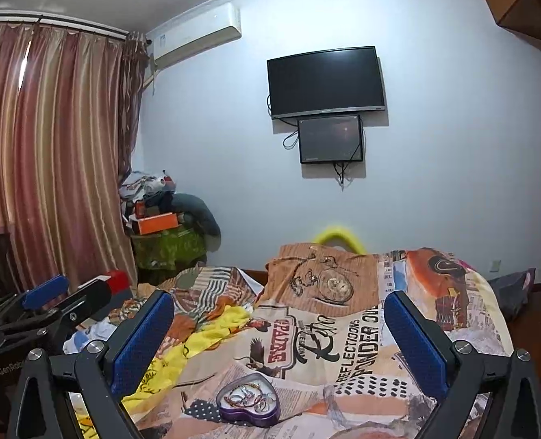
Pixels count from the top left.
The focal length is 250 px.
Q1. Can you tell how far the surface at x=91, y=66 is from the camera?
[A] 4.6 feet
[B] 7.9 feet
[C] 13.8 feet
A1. [A]

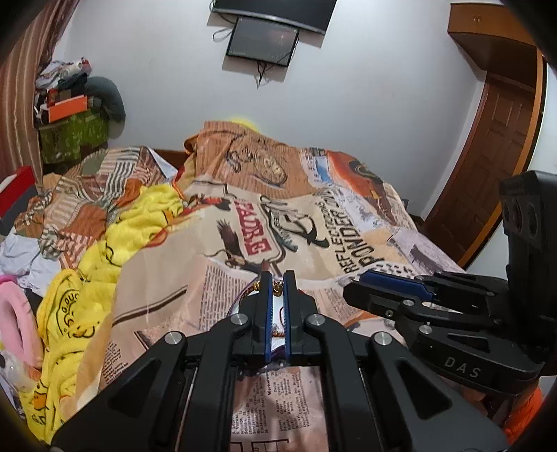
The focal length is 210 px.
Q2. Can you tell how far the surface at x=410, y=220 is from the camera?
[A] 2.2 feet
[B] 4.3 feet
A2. [A]

